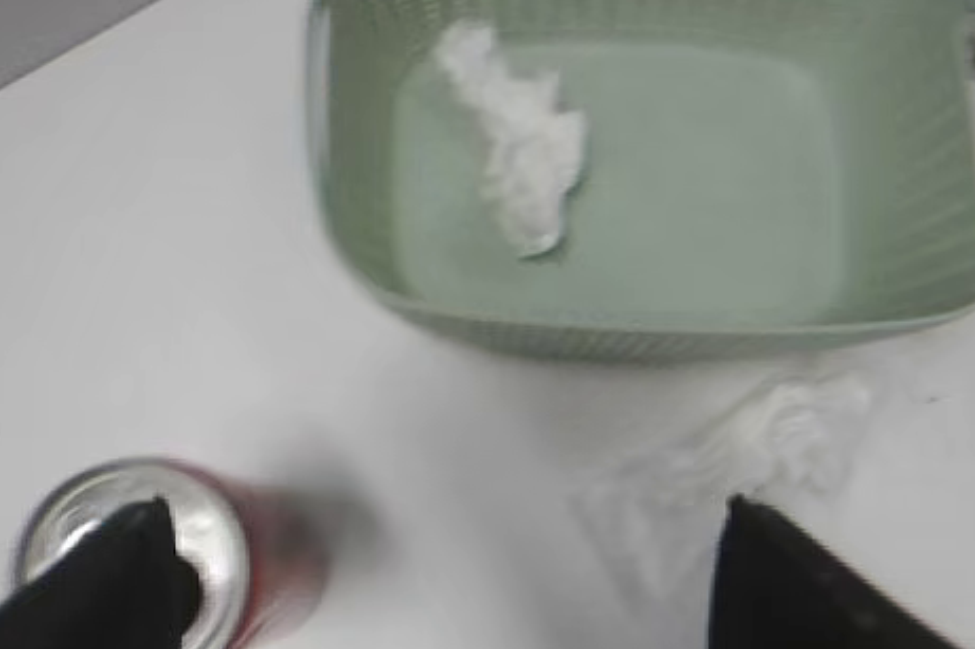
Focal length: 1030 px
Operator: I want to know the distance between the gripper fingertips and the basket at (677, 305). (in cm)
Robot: roughly 29.8cm
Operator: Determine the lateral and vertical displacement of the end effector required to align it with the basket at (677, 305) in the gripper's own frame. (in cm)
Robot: right 9.2cm / down 6.7cm
